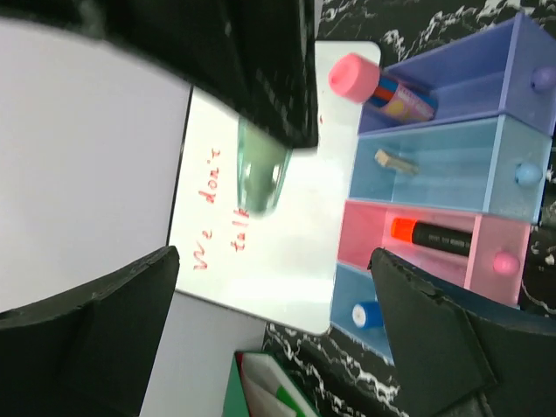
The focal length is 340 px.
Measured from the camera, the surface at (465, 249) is 32.5cm away.
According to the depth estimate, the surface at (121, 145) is 52.5cm from the camera.
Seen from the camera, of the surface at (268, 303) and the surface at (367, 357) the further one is the surface at (268, 303).
